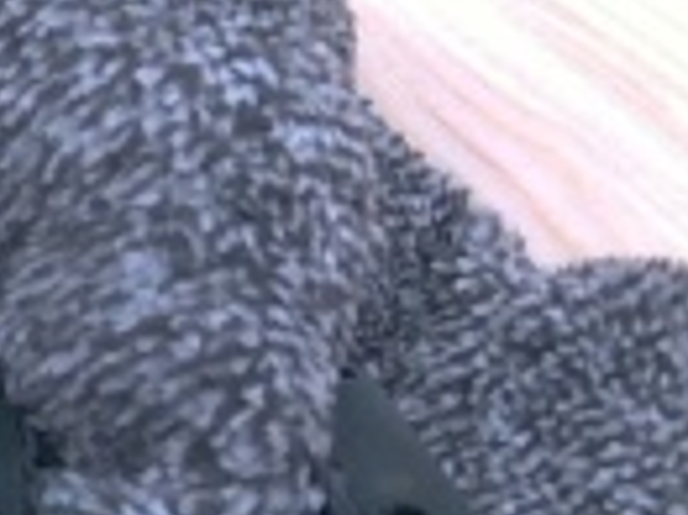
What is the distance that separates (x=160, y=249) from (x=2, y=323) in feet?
0.04

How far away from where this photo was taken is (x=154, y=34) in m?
0.08

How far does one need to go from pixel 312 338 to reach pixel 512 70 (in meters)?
0.10

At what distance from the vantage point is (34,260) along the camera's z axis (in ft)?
0.25

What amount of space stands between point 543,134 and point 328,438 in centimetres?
10.0

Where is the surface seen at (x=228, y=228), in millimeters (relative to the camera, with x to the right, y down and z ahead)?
(-8, -2, 76)

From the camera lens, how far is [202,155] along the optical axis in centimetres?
7.6

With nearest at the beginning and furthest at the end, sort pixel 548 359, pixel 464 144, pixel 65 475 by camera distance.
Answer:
1. pixel 65 475
2. pixel 548 359
3. pixel 464 144

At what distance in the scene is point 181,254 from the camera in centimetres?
7.5

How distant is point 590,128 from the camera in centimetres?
17.2

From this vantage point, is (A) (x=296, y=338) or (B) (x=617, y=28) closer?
(A) (x=296, y=338)

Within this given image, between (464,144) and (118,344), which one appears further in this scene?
(464,144)

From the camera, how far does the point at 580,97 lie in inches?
6.89

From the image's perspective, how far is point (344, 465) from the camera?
0.255 ft

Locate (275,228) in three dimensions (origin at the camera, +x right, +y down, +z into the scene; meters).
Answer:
(-0.005, -0.002, 0.077)

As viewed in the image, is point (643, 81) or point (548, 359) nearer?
point (548, 359)

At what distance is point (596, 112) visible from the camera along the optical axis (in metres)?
0.17

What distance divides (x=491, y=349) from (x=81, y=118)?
0.176ft

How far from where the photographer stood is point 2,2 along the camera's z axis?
77 mm

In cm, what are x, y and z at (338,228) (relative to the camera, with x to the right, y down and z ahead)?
(-0.1, -0.2, 8.1)

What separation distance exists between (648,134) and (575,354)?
0.07 metres

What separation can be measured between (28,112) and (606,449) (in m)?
0.06

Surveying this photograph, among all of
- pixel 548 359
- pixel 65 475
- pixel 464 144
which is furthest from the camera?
pixel 464 144
